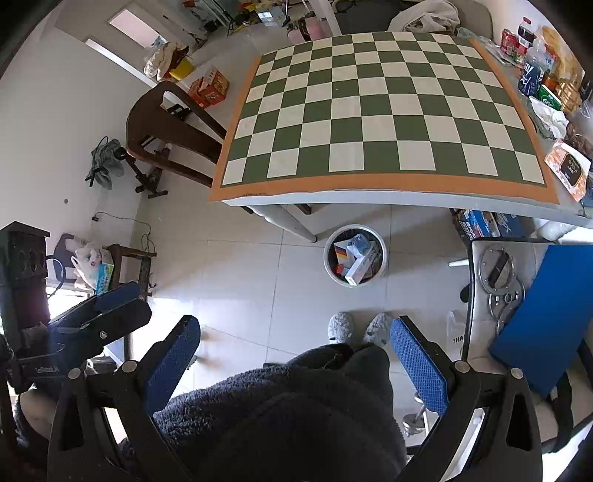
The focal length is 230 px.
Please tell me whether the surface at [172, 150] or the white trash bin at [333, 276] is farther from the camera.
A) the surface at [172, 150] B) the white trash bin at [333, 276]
A
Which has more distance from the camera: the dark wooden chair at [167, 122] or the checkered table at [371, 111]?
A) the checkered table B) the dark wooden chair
B
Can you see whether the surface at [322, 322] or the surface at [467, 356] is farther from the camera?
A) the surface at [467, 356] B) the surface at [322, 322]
B
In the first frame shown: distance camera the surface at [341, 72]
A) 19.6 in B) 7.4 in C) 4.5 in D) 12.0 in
A
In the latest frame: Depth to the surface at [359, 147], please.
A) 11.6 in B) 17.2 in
B
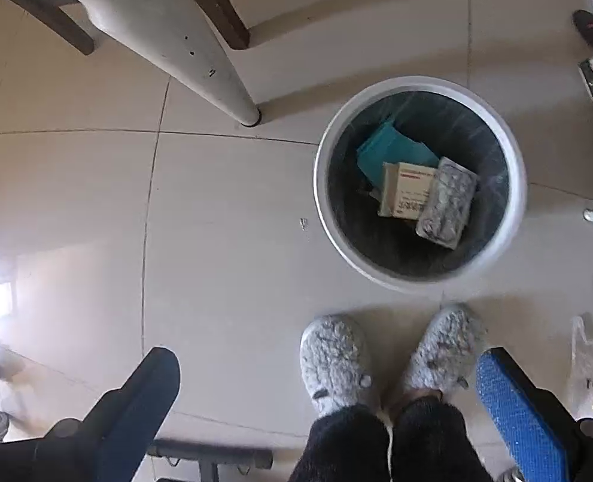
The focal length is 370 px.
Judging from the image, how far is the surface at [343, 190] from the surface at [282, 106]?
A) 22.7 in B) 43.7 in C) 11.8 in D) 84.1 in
C
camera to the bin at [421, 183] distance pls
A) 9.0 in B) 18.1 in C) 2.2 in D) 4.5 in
B
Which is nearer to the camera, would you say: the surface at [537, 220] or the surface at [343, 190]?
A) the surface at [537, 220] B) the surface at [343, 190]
B
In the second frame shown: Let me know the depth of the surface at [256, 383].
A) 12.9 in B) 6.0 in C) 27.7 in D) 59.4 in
C
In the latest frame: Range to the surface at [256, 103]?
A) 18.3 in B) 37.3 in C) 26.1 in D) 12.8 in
C
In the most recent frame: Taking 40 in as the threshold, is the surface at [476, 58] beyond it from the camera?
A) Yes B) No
B
